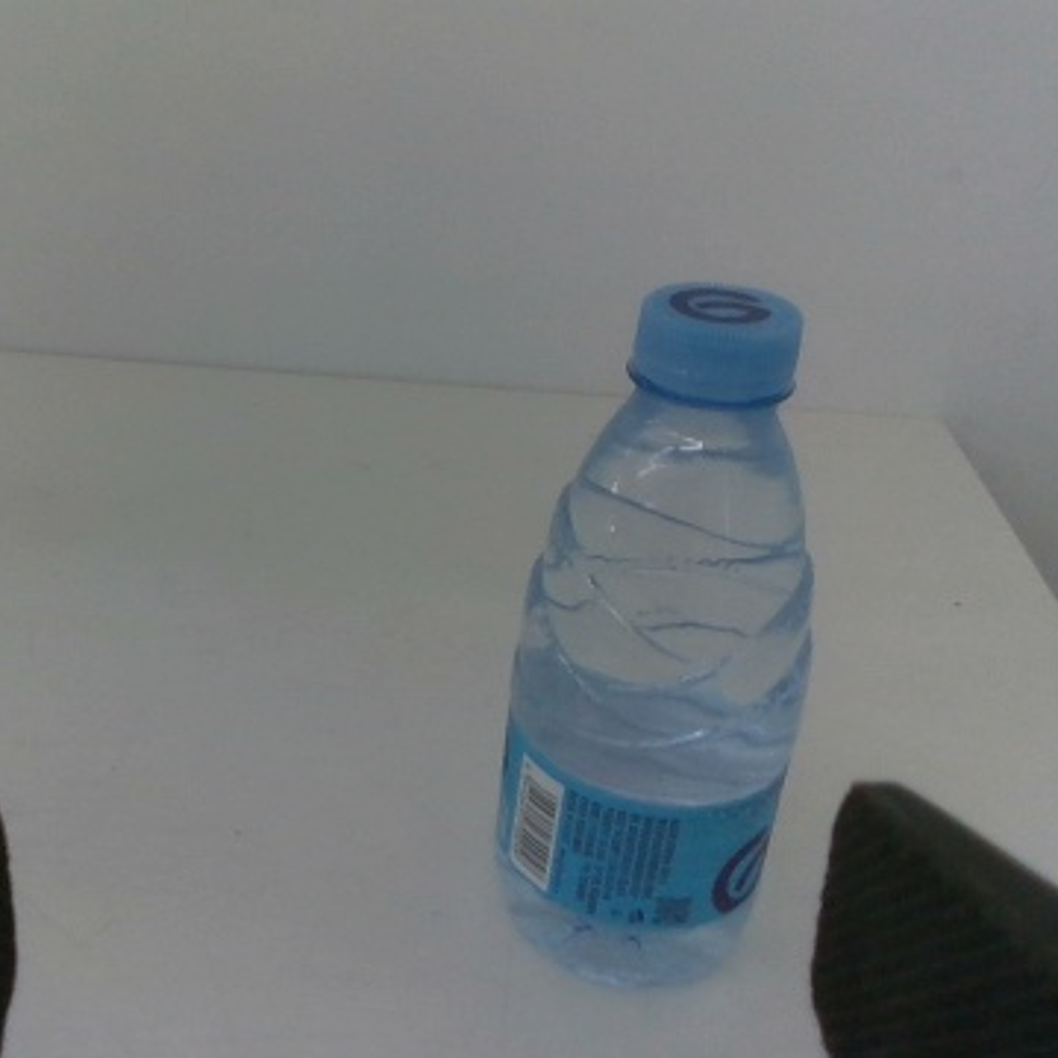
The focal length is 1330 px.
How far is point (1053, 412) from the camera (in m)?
0.60
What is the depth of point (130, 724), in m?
0.39
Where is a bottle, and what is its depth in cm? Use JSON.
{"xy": [662, 648], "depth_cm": 26.6}
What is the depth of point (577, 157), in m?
0.57
